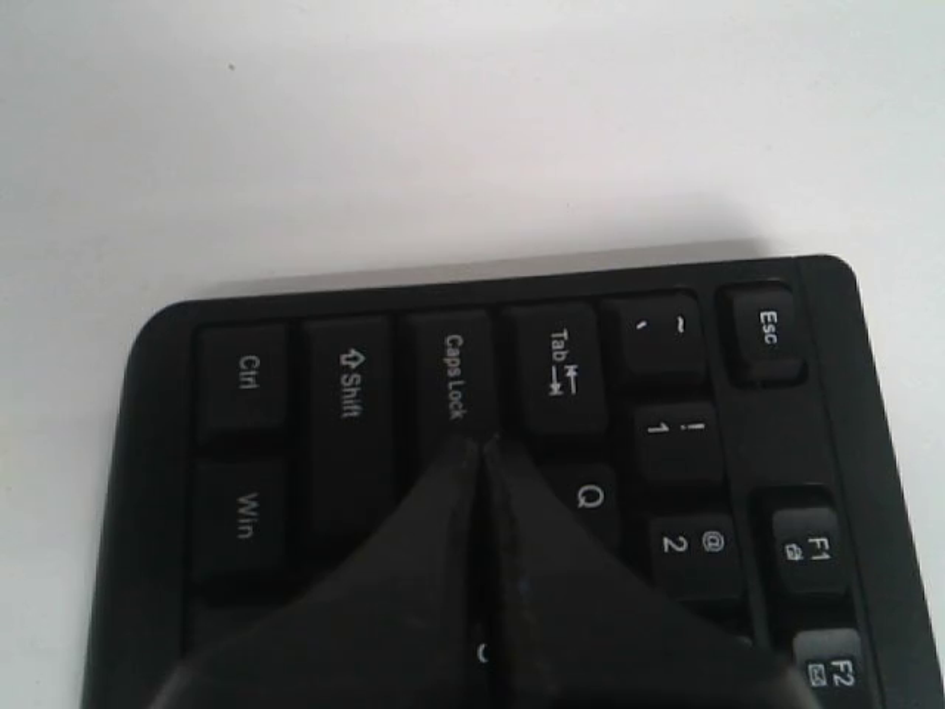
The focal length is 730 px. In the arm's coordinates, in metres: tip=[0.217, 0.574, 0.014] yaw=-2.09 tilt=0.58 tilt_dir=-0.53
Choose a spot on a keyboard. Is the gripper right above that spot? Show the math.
Keyboard: at (694, 405)
Going straight down, the gripper lands at: (476, 524)
Gap right in the picture ≈ 0.037 m
Gap up in the picture ≈ 0.021 m
Picture right, in the arm's axes = (cos(yaw), sin(yaw)) = (cos(-2.09), sin(-2.09)) = (-0.496, -0.868)
Picture up, in the arm's axes = (-sin(yaw), cos(yaw)) = (0.868, -0.496)
Move = gap right · picture right + gap up · picture up = 0.037 · (-0.496, -0.868) + 0.021 · (0.868, -0.496) = (0.000, -0.043) m
Target = tip + move = (0.217, 0.574) + (0.000, -0.043) = (0.217, 0.531) m
Length of the move = √(0.000² + (-0.043)²) = 0.043 m
Lined up (within 0.02 m)? 0.043 ≥ 0.02, so no
